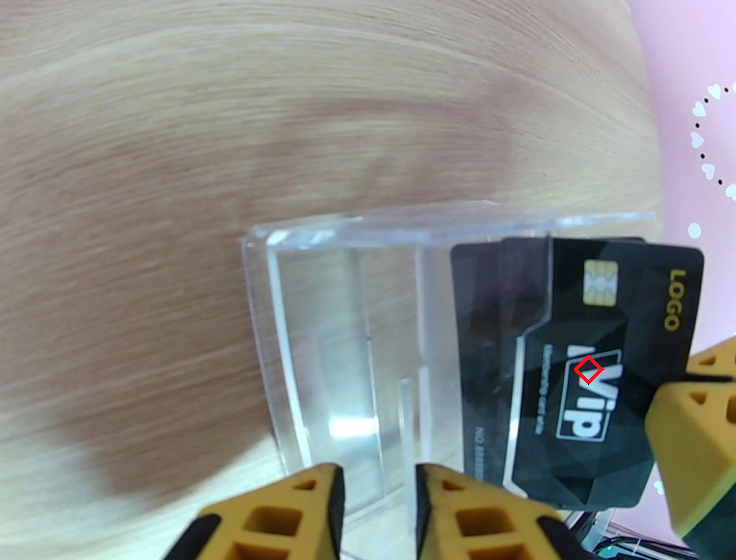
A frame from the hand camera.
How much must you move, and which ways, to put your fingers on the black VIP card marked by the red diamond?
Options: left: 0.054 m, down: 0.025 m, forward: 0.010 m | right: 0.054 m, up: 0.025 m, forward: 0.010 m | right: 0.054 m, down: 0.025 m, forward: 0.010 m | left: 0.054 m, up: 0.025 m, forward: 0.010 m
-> right: 0.054 m, up: 0.025 m, forward: 0.010 m
